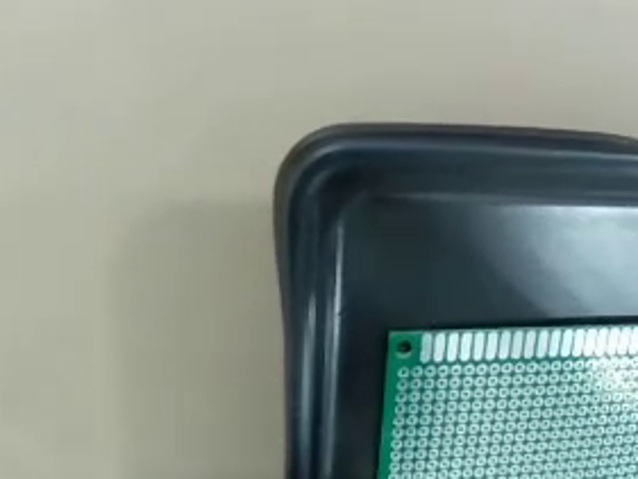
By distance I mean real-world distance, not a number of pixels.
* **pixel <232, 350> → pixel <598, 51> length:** 8.5 centimetres
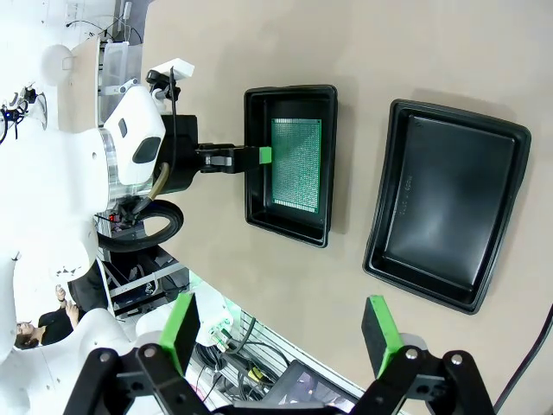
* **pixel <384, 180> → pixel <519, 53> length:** 19.7 centimetres
